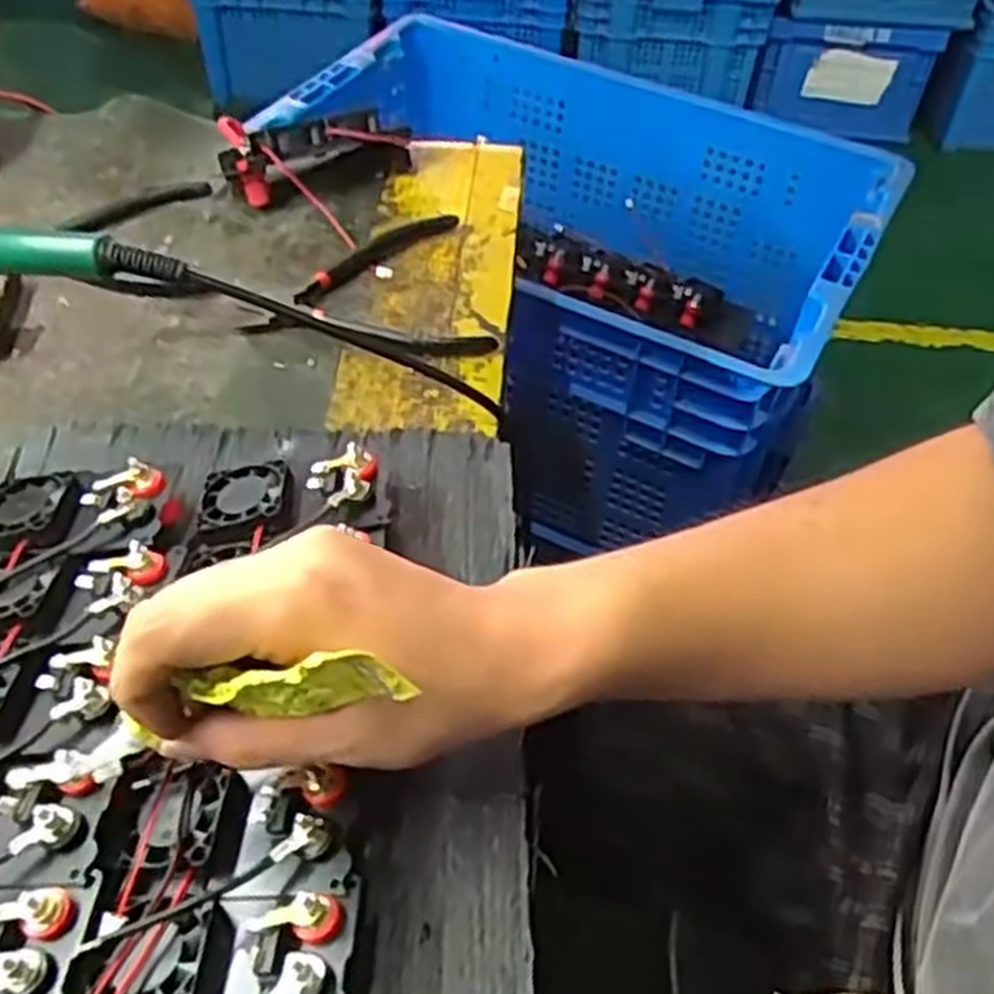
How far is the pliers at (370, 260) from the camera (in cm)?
58.3
